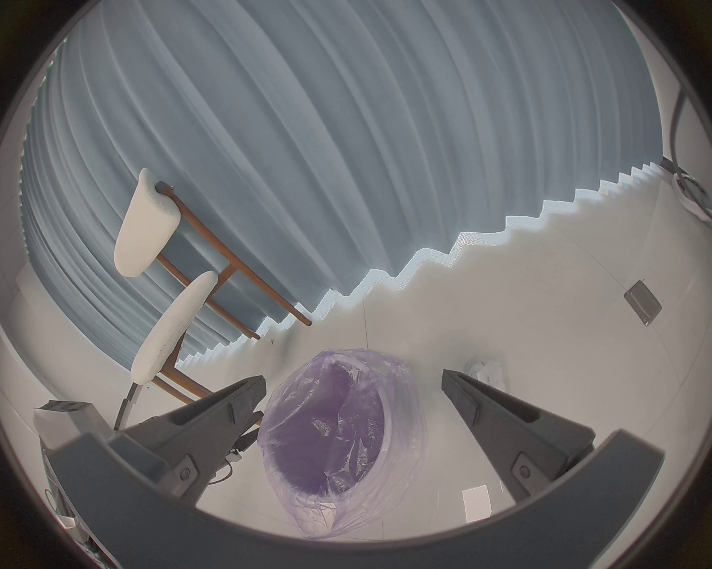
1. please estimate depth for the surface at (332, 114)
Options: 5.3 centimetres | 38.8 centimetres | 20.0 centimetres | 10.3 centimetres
38.8 centimetres
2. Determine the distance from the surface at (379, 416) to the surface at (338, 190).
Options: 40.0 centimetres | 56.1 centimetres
56.1 centimetres
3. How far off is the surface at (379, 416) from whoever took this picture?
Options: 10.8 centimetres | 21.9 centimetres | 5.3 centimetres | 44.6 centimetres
21.9 centimetres
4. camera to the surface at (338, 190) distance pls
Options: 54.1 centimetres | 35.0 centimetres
54.1 centimetres
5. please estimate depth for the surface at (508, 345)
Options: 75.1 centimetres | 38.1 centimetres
38.1 centimetres
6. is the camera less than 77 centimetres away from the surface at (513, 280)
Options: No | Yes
Yes
